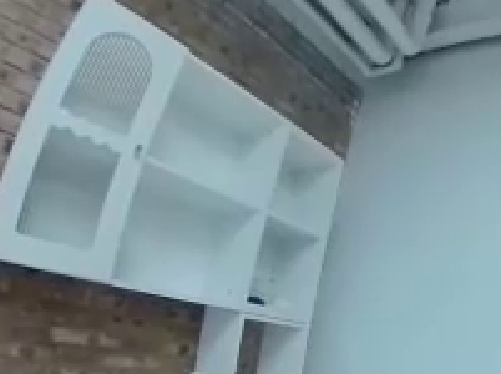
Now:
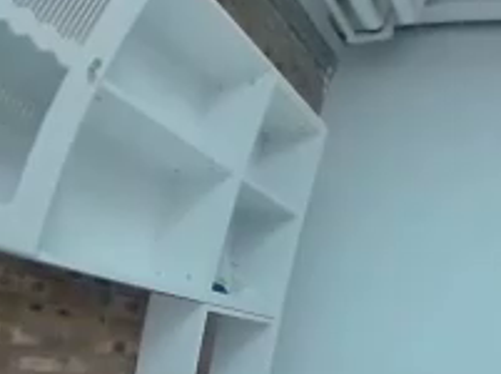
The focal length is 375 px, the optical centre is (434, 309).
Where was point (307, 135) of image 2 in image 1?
[327, 168]
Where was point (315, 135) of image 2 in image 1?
[333, 168]
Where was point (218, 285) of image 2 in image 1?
[254, 298]
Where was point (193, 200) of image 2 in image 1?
[232, 232]
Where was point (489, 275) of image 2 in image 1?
[493, 278]
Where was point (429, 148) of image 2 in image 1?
[440, 165]
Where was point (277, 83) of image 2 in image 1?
[291, 131]
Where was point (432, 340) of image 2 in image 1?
[443, 339]
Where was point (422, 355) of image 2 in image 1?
[435, 352]
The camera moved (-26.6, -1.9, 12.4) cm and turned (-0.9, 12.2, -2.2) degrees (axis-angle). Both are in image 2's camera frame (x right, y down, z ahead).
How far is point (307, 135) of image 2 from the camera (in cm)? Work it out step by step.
Same point in image 1: (327, 168)
Lens distortion: too large to triangulate
Depth ≈ 116.2 cm
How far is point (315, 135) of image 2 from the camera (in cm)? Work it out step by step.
Same point in image 1: (333, 168)
Lens distortion: too large to triangulate
Depth ≈ 115.9 cm
